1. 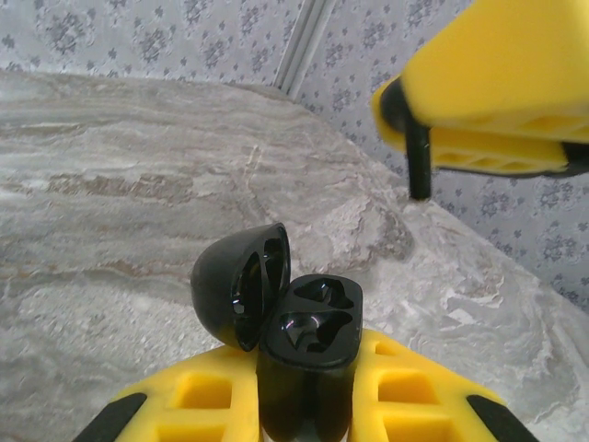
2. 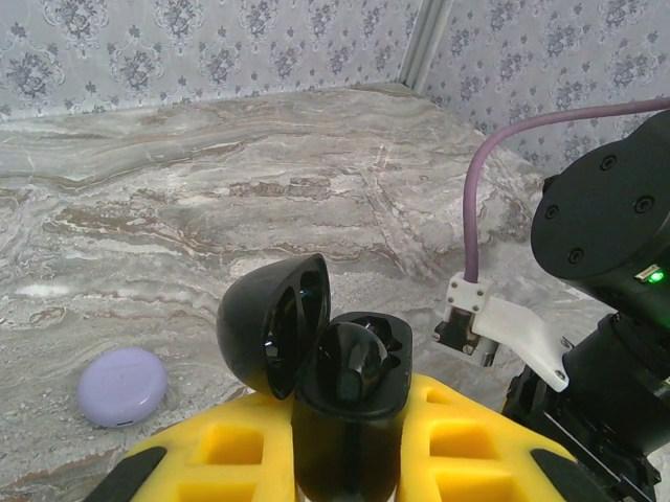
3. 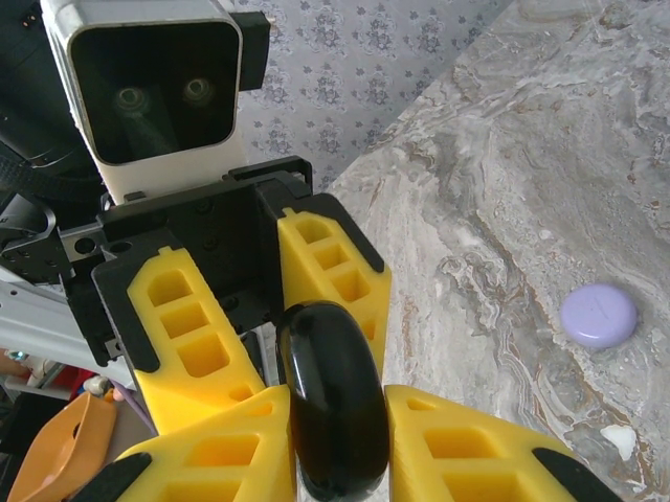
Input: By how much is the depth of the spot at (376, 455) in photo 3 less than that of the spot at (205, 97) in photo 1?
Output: 45.9 centimetres.
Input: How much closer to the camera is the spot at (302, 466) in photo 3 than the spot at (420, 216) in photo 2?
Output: 40.1 centimetres.
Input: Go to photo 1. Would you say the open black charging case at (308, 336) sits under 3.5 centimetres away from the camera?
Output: No.
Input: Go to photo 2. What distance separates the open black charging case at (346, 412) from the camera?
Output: Approximately 6.5 centimetres.
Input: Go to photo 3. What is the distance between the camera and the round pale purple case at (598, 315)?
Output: Approximately 29.6 centimetres.
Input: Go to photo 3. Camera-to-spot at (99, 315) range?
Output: Approximately 14.7 centimetres.
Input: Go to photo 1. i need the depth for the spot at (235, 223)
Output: Approximately 33.8 centimetres.
